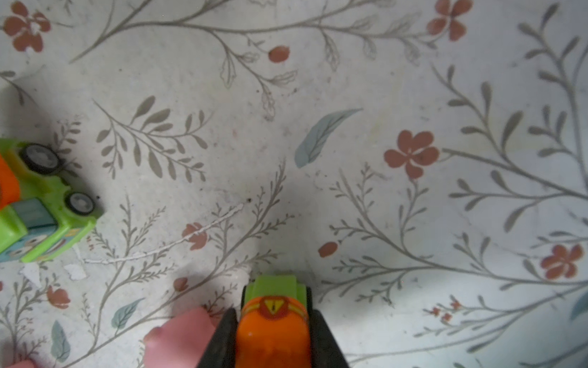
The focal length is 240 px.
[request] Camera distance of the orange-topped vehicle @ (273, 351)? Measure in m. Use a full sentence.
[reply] In camera coordinates, the orange-topped vehicle @ (273, 351) has a depth of 0.071 m.
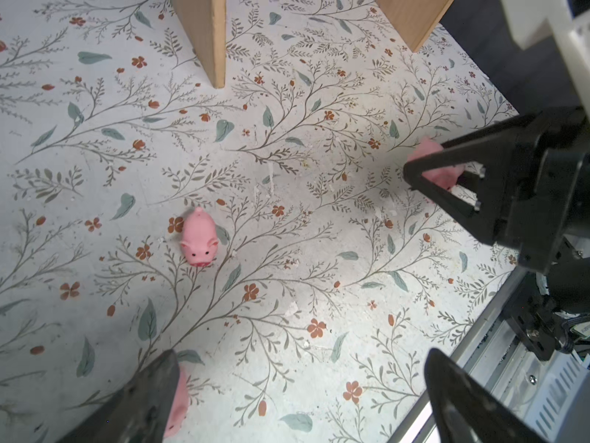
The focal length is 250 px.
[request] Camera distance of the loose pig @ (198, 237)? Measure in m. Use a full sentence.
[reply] In camera coordinates, the loose pig @ (198, 237) has a depth of 0.225 m.
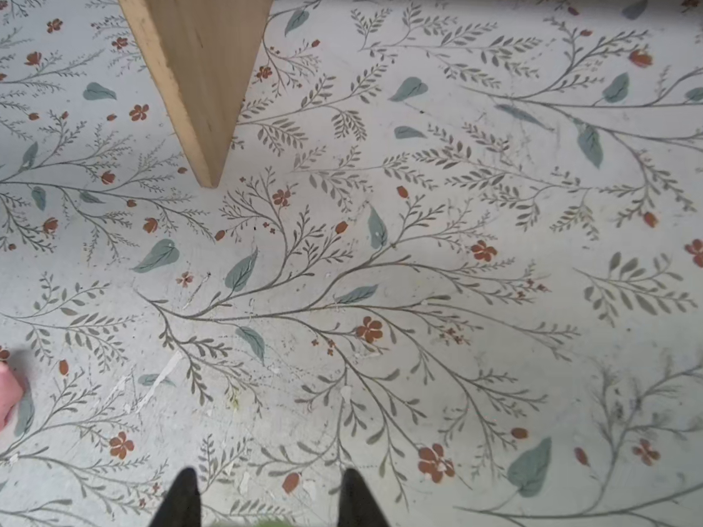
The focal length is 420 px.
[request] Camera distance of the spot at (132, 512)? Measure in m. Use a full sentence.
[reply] In camera coordinates, the spot at (132, 512) has a depth of 0.220 m.
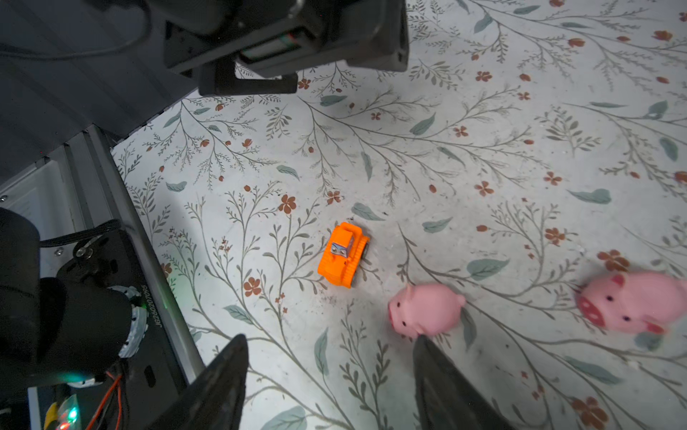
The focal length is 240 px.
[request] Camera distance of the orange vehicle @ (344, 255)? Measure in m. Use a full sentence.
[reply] In camera coordinates, the orange vehicle @ (344, 255) has a depth of 0.178 m.
